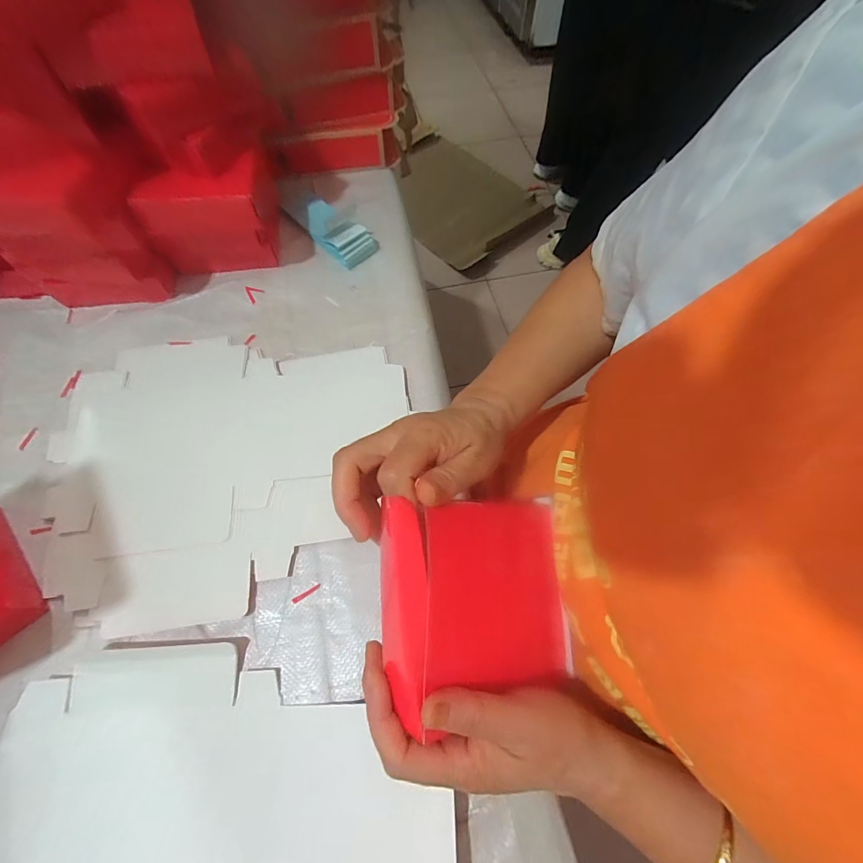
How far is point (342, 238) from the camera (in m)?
0.54
